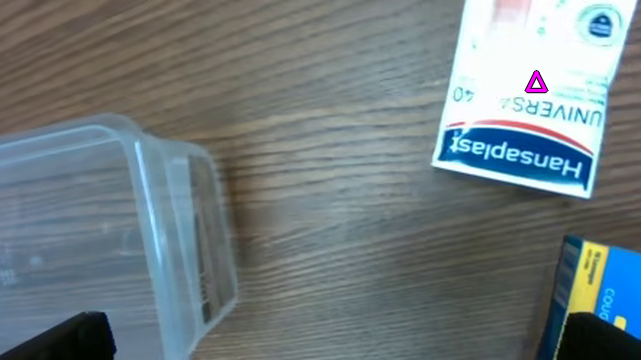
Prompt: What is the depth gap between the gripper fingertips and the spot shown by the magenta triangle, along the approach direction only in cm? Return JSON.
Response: {"estimate_cm": 15.7}

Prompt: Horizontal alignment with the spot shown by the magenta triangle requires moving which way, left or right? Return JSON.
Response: {"estimate": "right"}

